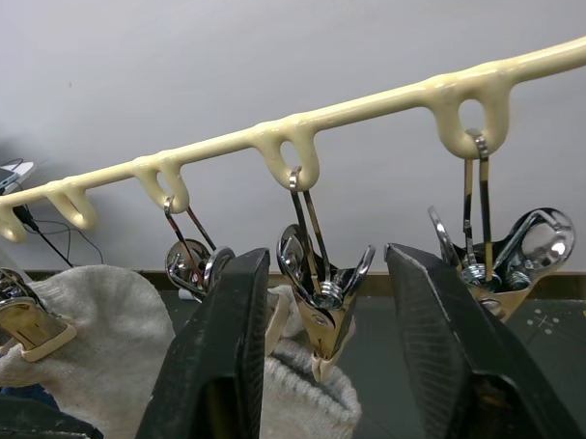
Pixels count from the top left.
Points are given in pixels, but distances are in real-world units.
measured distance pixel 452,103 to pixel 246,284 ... 8 cm
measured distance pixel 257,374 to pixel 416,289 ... 4 cm
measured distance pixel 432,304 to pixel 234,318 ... 4 cm
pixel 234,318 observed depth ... 7 cm
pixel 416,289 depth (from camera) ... 8 cm
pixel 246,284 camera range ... 8 cm
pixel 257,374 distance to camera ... 7 cm
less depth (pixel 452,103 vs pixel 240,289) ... pixel 240,289
